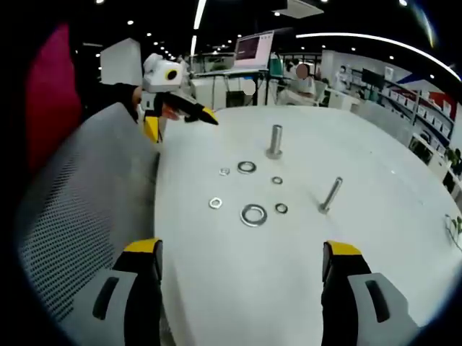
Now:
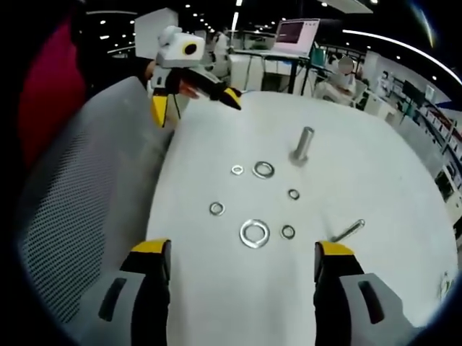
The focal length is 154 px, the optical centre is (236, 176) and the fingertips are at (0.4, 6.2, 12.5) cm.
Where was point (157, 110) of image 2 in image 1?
[152, 128]
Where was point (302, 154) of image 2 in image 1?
[276, 149]
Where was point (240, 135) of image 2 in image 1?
[220, 145]
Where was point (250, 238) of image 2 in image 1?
[250, 219]
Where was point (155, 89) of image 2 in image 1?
[146, 111]
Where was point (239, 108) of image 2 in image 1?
[216, 123]
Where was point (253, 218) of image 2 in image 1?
[248, 204]
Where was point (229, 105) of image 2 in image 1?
[207, 122]
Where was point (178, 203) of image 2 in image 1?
[179, 206]
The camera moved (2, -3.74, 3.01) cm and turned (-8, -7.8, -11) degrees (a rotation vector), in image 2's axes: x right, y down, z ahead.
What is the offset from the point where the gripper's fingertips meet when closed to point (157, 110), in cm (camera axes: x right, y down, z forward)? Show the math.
In image 1: (152, 128)
Lens distortion: large, but it has little effect on this depth
Without the rotation = (152, 128) rotated by (8, 7.8, 11) degrees = (186, 93)
Shift in x = 186 - 157 = 29 px
Pixels from centre = 186 - 236 = -50 px
Depth = (focal length × move right - pixels from centre × move ahead) / shift = (154 × 2 - (-50) × 3.01) / 29 = (308 - (-150.5)) / 29 = 458.5 / 29 = 15.8 cm
Right of the camera ≈ -9.6 cm
Down from the camera ≈ -8.1 cm
From the fingertips = (right, down, depth) - fingertips = (-9.6, -8.1, 15.8) - (0.4, 6.2, 12.5) = (-10.0, -14.3, 3.3) cm
Between the fingers? no
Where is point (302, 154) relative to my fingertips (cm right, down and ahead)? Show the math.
In image 1: (276, 149)
Lens distortion: small
Without the rotation = (276, 149) rotated by (8, 7.8, 11) degrees = (308, 135)
Shift in y = 135 - 154 = -19 px
Pixels from centre = 135 - 176 = -41 px
Depth = (focal length × move down - pixels from centre × move ahead) / shift = (154 × (-3.74) - (-41) × 3.01) / (-19) = (-575.96 - (-123.41)) / (-19) = -452.55 / (-19) = 23.8 cm
Right of the camera ≈ 11.1 cm
Down from the camera ≈ -3.7 cm
From the fingertips = (right, down, depth) - fingertips = (11.1, -3.7, 23.8) - (0.4, 6.2, 12.5) = (10.7, -9.9, 11.3) cm
Between the fingers? no
